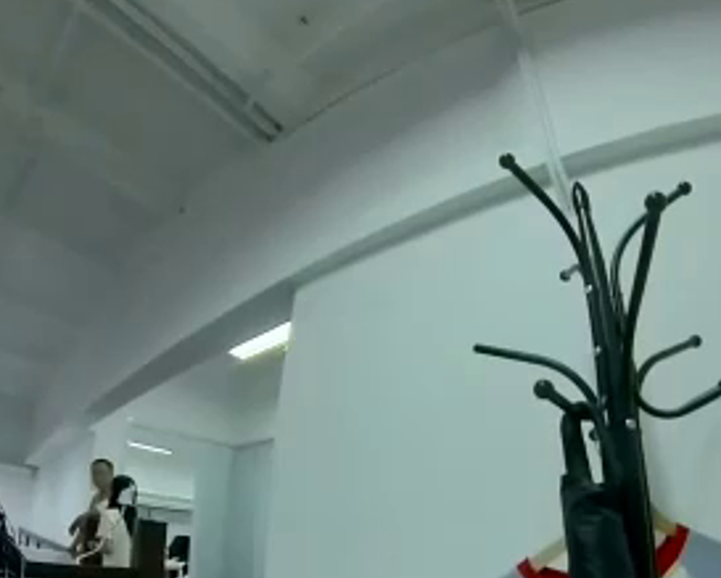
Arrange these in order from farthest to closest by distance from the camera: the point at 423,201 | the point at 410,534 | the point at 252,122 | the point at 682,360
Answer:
the point at 252,122
the point at 423,201
the point at 410,534
the point at 682,360

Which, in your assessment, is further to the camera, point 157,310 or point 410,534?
point 157,310

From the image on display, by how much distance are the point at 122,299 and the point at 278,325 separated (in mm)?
2621

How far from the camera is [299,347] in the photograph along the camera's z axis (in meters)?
1.524

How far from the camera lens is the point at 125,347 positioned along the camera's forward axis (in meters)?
3.180

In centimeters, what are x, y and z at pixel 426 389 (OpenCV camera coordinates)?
(16.6, 25.8, 101.5)

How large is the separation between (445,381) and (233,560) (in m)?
4.703

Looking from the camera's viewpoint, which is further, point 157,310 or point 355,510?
point 157,310

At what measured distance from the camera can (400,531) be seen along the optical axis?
2.762 ft

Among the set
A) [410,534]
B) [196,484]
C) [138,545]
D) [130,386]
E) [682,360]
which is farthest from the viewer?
[196,484]

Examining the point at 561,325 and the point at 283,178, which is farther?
the point at 283,178

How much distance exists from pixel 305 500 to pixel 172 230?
306.0 centimetres

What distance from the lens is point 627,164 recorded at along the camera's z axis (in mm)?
968

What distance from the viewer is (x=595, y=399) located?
0.418m

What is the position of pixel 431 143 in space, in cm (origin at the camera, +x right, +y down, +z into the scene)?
(25.3, -57.0, 157.2)

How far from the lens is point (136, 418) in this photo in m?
4.687

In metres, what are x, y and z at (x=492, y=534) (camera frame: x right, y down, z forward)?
(0.254, 0.504, 0.685)

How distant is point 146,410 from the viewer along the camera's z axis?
4.660 metres

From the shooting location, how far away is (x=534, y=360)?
51.3 cm

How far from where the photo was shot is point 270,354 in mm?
4523

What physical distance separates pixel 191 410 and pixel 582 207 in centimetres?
506.8

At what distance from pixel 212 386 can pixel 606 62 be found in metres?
4.638

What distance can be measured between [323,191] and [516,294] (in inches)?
47.56
